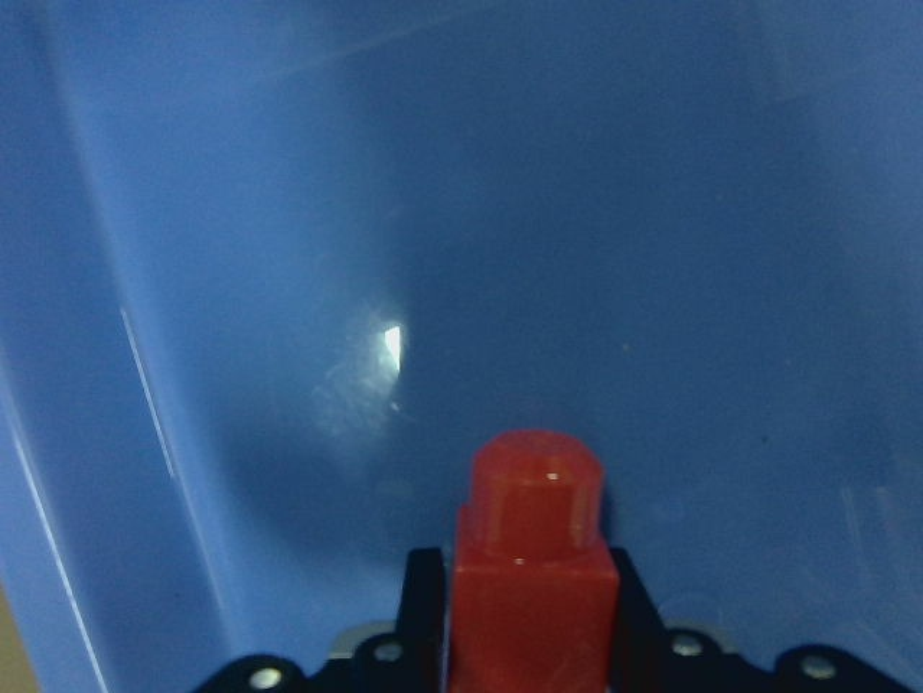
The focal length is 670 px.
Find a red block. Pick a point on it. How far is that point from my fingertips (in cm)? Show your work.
Where the fingertips would meet: pixel (517, 589), depth ≈ 16.0 cm
Red block: pixel (537, 578), depth ≈ 12.4 cm
Forward = object depth − fingertip depth = 12.4 − 16.0 = -3.6 cm
Right of the fingertips ≈ 0.1 cm
Down from the fingertips ≈ -1.5 cm
Total distance = √(forward² + right² + down²) = √((-3.6)² + 0.1² + (-1.5)²) = 3.9 cm
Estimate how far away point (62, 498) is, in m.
0.13
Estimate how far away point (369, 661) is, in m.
0.11
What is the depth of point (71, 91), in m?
0.14
